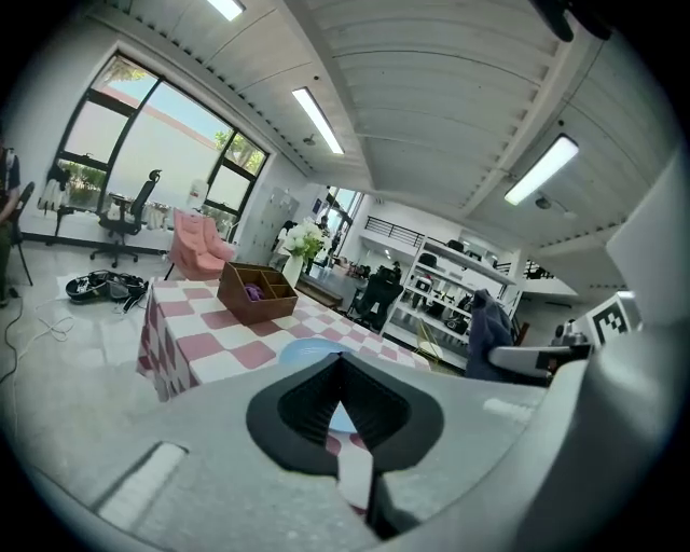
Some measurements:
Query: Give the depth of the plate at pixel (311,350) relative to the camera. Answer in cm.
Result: 36.3cm
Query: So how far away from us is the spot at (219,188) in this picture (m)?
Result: 2.430m
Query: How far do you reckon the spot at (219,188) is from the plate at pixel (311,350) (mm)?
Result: 3509mm
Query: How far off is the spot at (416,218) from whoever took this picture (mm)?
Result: 4268mm
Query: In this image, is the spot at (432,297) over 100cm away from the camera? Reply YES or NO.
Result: YES
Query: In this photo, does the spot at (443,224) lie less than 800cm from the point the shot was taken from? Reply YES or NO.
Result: YES
